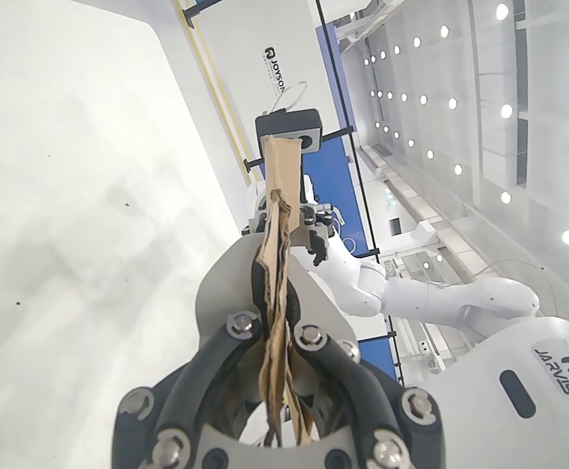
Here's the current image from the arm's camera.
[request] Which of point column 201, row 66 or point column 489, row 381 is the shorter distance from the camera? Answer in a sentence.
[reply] The nearer to the camera, of point column 201, row 66 and point column 489, row 381, is point column 489, row 381.
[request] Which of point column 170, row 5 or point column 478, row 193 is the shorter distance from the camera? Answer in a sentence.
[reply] The nearer to the camera, of point column 170, row 5 and point column 478, row 193, is point column 170, row 5.
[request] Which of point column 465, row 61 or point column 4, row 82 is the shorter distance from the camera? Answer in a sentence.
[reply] The nearer to the camera, of point column 465, row 61 and point column 4, row 82, is point column 4, row 82.
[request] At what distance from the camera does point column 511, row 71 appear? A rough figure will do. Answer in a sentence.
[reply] Point column 511, row 71 appears at a camera distance of 4.3 m.
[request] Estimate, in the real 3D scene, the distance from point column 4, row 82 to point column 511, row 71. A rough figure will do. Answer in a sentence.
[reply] Taking depth into account, point column 4, row 82 and point column 511, row 71 are 6.0 m apart.
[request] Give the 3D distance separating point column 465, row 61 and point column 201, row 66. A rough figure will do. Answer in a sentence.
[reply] Measured point to point, point column 465, row 61 and point column 201, row 66 are 4.9 m apart.
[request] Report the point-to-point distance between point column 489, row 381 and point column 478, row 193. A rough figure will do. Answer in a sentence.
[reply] As the crow flies, point column 489, row 381 to point column 478, row 193 is 6.4 m.
